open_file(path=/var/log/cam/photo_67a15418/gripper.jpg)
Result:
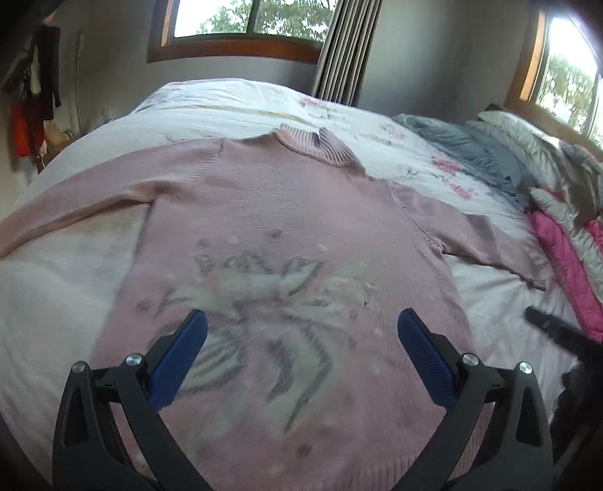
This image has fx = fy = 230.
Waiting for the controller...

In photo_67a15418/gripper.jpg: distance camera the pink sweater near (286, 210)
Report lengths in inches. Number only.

11.6

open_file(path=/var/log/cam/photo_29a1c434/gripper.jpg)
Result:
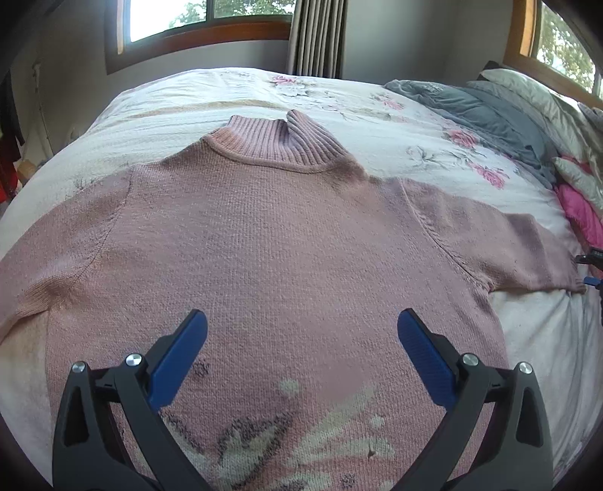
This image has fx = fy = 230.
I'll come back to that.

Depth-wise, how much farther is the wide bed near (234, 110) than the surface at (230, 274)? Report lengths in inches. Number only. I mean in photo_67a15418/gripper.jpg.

12.6

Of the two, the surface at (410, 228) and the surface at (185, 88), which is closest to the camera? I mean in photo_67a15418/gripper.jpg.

surface at (410, 228)

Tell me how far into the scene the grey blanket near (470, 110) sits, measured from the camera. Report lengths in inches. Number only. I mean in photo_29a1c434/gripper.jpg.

24.8

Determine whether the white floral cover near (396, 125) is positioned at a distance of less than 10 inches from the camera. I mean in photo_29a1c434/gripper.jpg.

no

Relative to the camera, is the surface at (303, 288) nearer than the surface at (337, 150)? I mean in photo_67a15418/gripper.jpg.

yes

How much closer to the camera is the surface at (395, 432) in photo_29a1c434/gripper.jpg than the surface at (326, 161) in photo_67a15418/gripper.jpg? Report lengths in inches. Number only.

11.4

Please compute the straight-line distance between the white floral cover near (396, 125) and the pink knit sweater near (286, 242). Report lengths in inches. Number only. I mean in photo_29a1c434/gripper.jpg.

18.3

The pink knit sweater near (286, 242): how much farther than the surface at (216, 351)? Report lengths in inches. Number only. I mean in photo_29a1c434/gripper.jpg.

2.4

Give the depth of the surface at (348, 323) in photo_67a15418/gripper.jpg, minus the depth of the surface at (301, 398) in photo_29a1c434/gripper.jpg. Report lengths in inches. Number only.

3.8

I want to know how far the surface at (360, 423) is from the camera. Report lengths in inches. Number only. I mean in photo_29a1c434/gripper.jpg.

4.6

